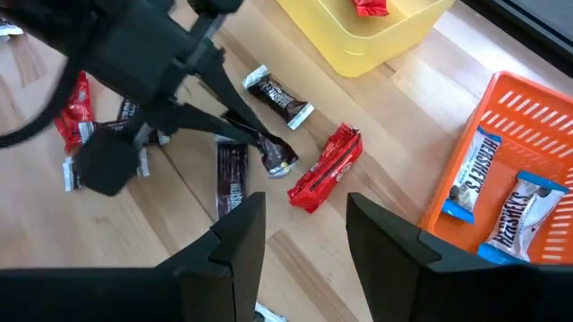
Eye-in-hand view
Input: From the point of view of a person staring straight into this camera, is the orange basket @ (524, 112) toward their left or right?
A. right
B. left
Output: B.
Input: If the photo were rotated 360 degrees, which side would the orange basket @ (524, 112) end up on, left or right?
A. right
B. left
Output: A.
